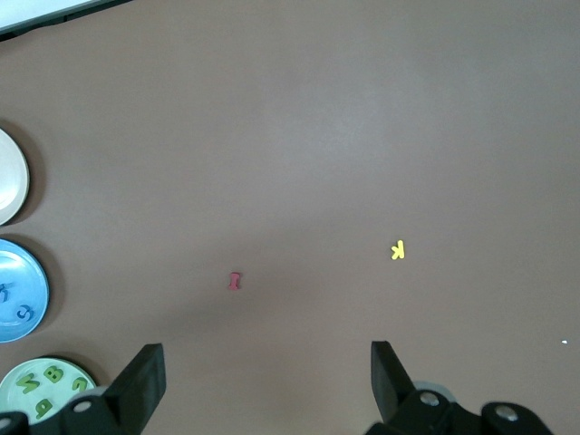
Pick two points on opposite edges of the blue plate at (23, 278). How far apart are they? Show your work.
Real size ≈ 16.4 cm
Edge pixels: (24, 250), (24, 335)
Apparent size = 335 - 250 = 85 px
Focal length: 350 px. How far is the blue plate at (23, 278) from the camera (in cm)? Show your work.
Distance from the camera = focal length · real size / apparent size = 350 · 16.4 / 85 = 67.5 cm
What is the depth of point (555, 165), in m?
0.607
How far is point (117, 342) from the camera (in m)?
0.675
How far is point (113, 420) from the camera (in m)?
0.097
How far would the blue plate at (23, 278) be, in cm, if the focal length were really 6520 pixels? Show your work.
Distance from the camera = focal length · real size / apparent size = 6520 · 16.4 / 85 = 1258.0 cm
